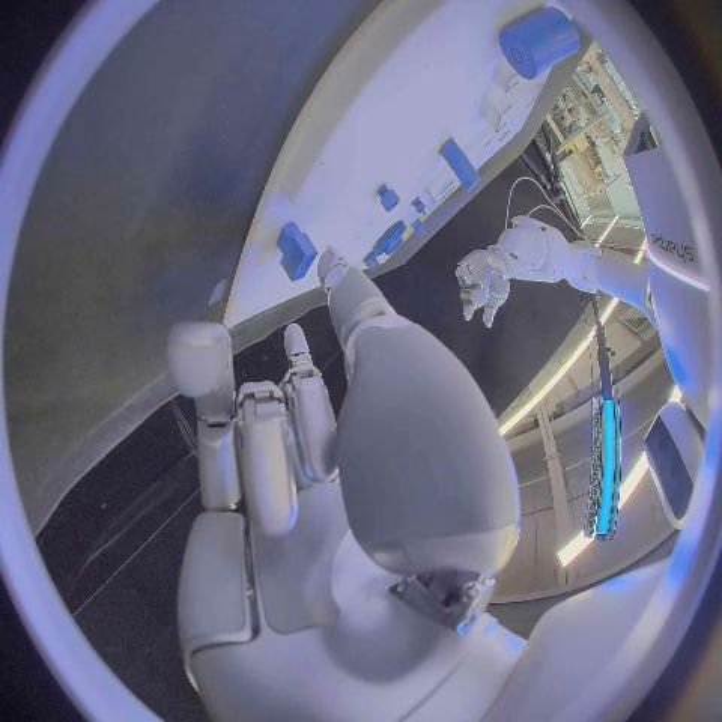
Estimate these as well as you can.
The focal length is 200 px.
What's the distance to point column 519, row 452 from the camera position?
Roughly 2.196 m
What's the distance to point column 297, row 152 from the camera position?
Roughly 0.071 m
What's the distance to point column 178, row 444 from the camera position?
Roughly 0.453 m
